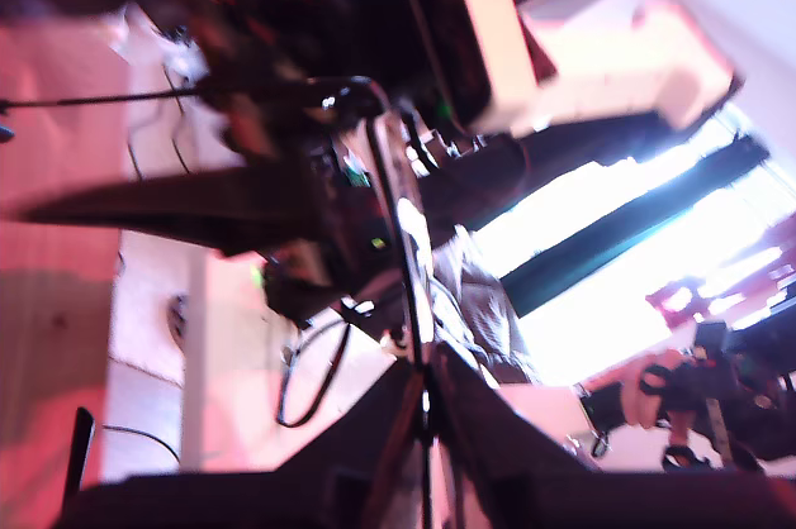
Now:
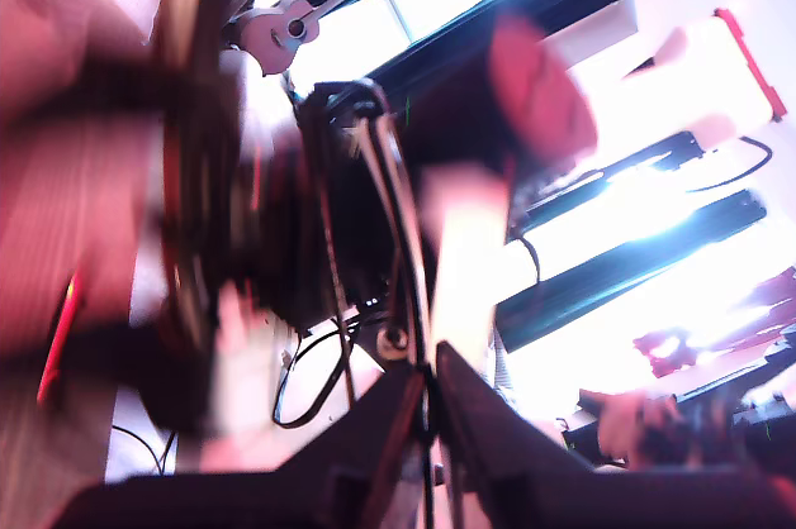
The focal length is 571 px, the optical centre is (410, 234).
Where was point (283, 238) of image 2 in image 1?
moved
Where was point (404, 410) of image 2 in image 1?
on the gripper
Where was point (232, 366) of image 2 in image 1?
[228, 369]
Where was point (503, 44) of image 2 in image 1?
moved
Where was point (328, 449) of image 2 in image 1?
on the gripper
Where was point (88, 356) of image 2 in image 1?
moved
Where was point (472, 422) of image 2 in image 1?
on the gripper
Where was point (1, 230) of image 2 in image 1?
out of view
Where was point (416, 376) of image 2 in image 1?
on the gripper
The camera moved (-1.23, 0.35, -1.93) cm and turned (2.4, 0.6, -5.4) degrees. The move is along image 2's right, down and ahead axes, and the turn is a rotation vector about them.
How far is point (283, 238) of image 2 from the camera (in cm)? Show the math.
Same point in image 1: it moved, so can't triangulate
Estimated depth ≈ 20.2 cm
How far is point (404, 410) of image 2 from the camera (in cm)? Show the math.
Same point in image 1: it moves with the camera, so can't triangulate
Estimated depth ≈ 9.8 cm
